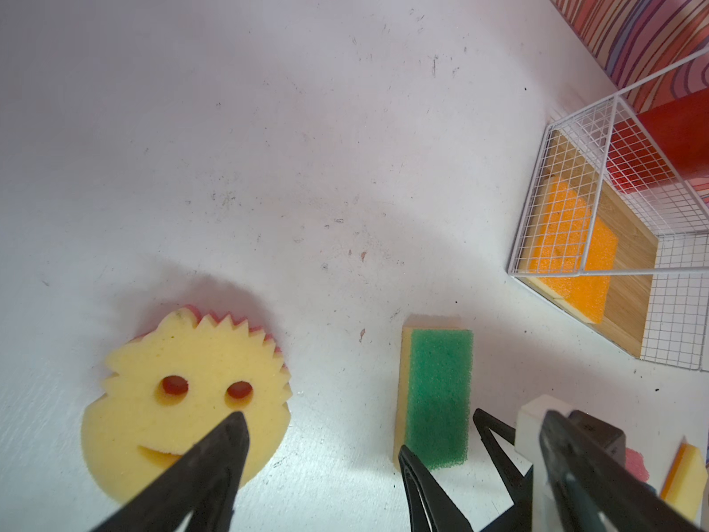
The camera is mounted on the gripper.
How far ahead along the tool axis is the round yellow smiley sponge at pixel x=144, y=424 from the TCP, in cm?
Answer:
roughly 4.4 cm
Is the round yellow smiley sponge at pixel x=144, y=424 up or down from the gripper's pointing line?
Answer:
down
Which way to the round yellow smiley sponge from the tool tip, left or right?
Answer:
left
